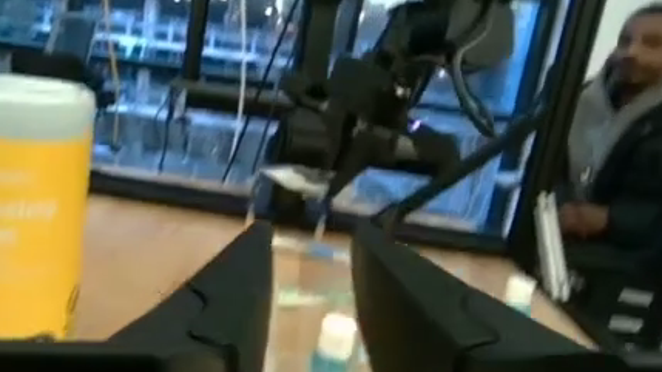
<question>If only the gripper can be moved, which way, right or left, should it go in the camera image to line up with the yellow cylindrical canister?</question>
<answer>left</answer>
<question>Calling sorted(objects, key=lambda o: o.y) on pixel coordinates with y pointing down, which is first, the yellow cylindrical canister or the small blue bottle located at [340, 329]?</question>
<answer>the yellow cylindrical canister</answer>
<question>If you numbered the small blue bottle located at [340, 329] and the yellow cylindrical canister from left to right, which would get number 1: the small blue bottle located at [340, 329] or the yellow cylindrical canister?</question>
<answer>the yellow cylindrical canister</answer>
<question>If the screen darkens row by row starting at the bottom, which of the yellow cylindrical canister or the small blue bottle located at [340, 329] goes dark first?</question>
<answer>the small blue bottle</answer>
